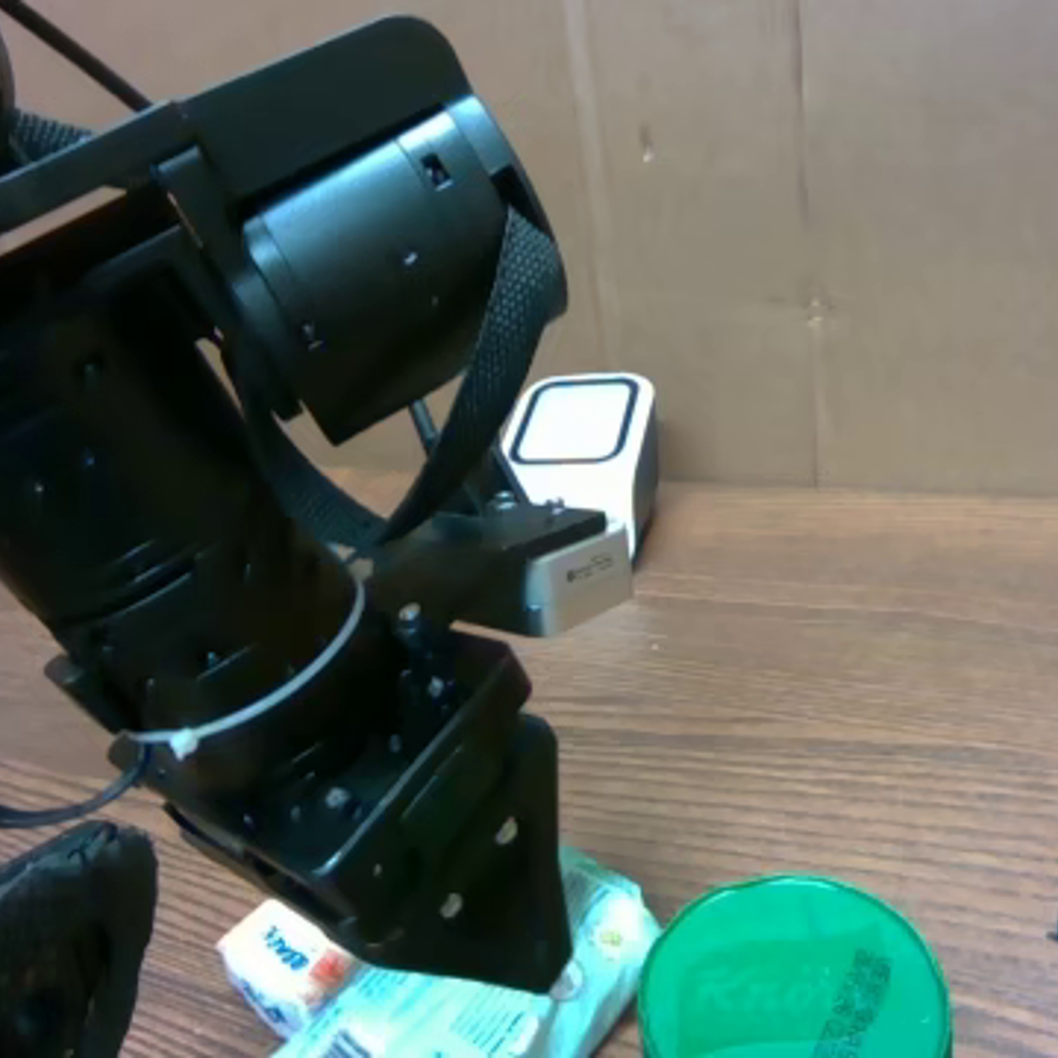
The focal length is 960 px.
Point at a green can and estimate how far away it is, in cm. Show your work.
Location: (792, 971)
Edge pixels: (648, 966), (938, 966)
Span in the image = 938 - 648 = 290 px
Actual span: about 6.2 cm
Depth = focal length * actual span / span in the image = 960 * 6.2 / 290 = 20.5 cm
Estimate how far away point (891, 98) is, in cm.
52.6
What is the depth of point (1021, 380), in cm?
56.3
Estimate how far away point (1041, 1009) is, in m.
0.28
